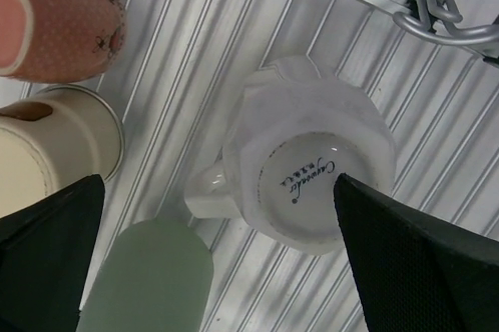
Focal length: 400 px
From the camera's view, to catch the white cup located at <308, 154> before it topples sideways into the cream cup located at <27, 159>, put the support on its left or right side? Left.
In a Ken Burns effect going from the green cup located at <147, 294> to the cream cup located at <27, 159>, does the view drift left or right? Left.
If a finger tracing straight across the picture must touch the green cup located at <147, 294> before the white cup located at <308, 154>, does it start from the right or left? Left.
Suppose a leash fixed at the camera lets a toy go as far as the green cup located at <147, 294> at most. Could the toy get to the white cup located at <308, 154>? Yes.
